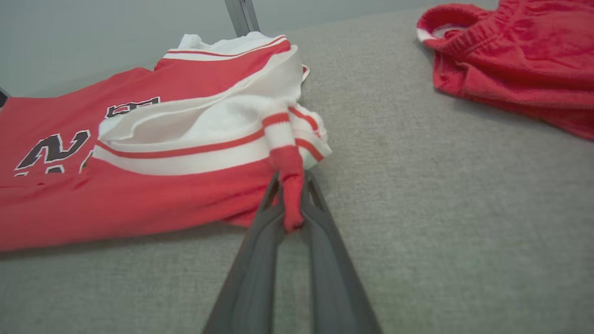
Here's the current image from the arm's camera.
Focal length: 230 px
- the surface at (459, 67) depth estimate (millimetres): 163
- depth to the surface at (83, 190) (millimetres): 137
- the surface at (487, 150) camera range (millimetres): 130
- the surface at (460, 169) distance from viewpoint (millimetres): 125
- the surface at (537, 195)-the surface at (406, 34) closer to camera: surface at (537, 195)
